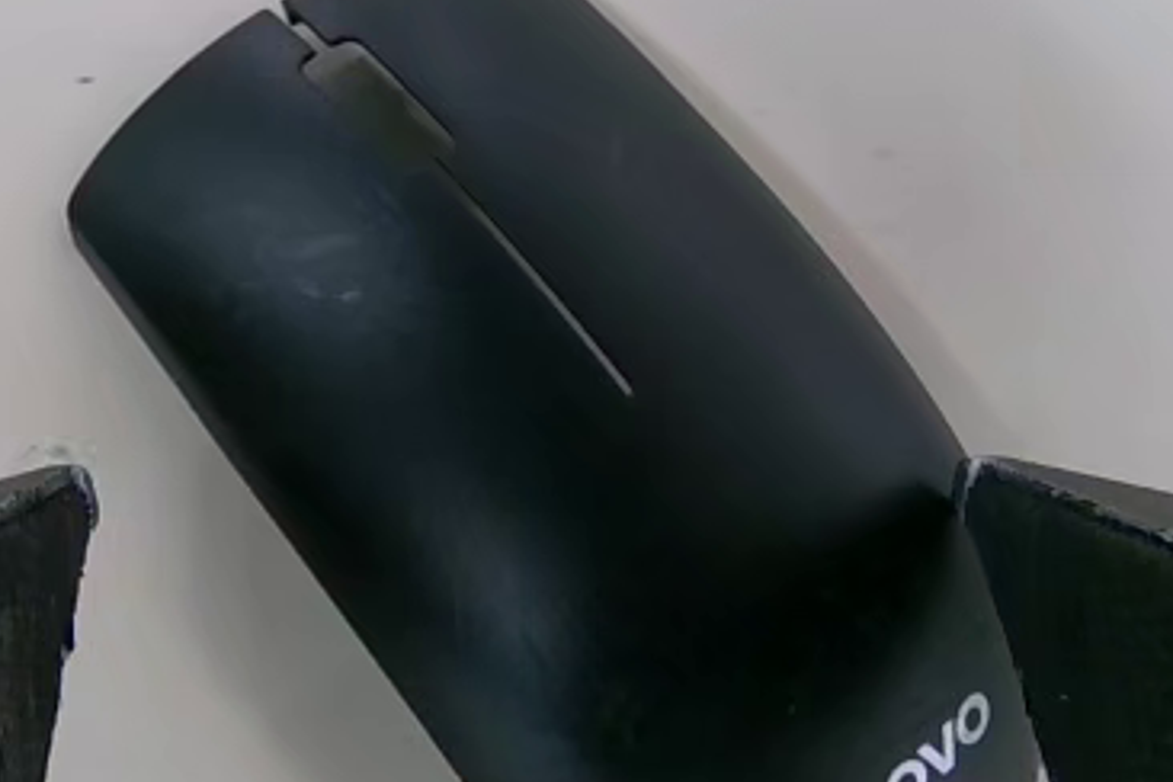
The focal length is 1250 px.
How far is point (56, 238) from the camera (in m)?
0.121
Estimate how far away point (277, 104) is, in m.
0.115
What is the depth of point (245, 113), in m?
0.115
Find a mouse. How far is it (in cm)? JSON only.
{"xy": [565, 405], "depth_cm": 10.3}
